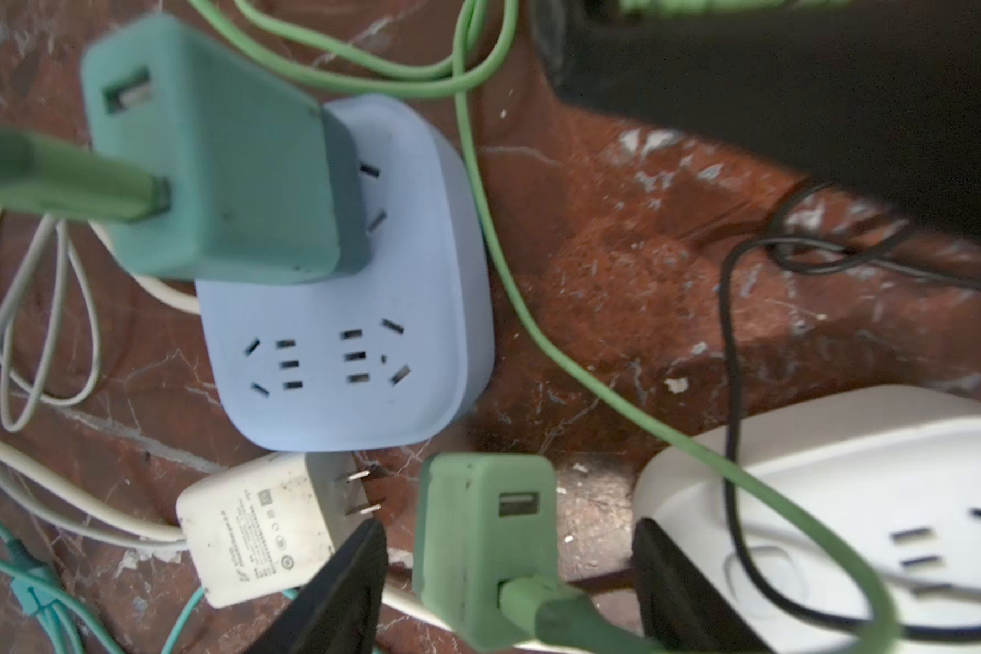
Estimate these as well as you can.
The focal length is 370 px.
the plug at (266, 516) forward offset from the gripper tips along the gripper's pointing direction: 3.1 cm
the teal adapter at (193, 116) left-right relation to gripper: left
sideways move to the plug at (266, 516): left: 8.6 cm
approach-axis distance from the fingertips to the teal adapter at (193, 116): 1.2 cm
Wrist camera up/down from the gripper axis toward the teal adapter at (193, 116): up
